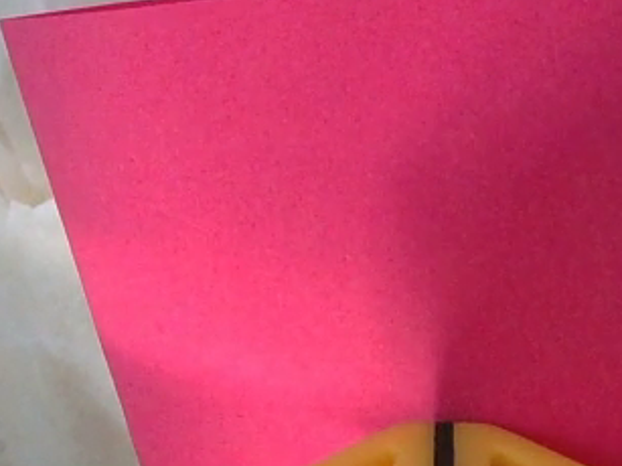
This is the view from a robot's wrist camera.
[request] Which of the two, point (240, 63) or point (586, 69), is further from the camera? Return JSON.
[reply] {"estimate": "point (240, 63)"}
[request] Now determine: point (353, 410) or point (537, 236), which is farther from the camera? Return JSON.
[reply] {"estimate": "point (353, 410)"}
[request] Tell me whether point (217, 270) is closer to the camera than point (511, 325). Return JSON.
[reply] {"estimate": false}
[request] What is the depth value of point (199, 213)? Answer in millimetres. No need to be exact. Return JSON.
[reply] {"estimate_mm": 111}
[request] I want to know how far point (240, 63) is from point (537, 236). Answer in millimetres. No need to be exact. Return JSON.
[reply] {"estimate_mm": 42}
